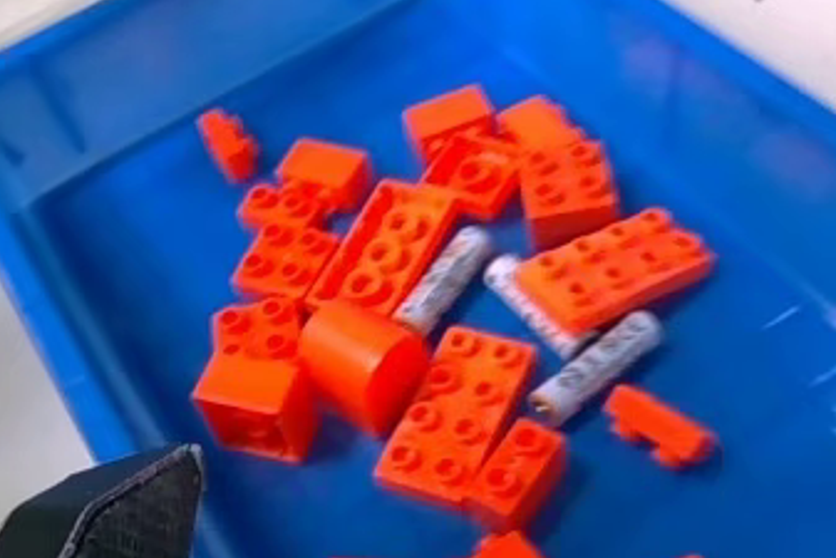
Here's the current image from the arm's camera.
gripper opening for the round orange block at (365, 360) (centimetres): 4
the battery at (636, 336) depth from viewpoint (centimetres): 31
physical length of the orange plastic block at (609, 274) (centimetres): 6
